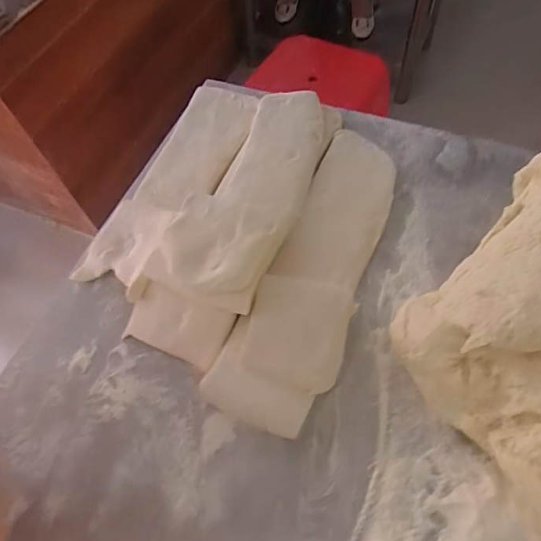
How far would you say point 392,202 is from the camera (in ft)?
1.909

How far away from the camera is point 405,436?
0.447 metres

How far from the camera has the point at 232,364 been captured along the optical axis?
0.471 metres

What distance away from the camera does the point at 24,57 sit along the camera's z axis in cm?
110.6

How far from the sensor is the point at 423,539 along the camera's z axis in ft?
1.317

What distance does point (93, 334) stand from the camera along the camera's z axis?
532 millimetres

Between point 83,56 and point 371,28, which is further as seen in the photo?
point 371,28

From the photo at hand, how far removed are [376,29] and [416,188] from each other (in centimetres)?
128.8

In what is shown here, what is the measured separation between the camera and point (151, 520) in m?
0.429

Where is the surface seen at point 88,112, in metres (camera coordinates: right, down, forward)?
(-0.499, -0.434, 1.246)

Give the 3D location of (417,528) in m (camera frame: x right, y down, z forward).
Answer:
(0.133, 0.234, 0.406)

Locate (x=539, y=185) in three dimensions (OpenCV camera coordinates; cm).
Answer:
(29.8, -9.5, 49.7)

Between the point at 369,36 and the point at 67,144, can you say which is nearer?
the point at 67,144

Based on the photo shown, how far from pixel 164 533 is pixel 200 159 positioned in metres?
0.456

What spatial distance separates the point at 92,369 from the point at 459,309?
1.283 ft

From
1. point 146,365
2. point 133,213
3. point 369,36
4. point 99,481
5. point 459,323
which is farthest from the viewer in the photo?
point 369,36

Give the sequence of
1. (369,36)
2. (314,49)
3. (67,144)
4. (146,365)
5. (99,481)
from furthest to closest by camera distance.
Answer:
1. (369,36)
2. (67,144)
3. (314,49)
4. (146,365)
5. (99,481)

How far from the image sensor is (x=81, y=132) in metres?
1.273

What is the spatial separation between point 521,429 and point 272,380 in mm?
225

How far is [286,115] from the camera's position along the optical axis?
64.9 cm

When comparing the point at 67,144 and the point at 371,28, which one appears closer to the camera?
the point at 67,144

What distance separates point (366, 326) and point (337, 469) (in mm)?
153

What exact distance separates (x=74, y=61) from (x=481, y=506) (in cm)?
125.8
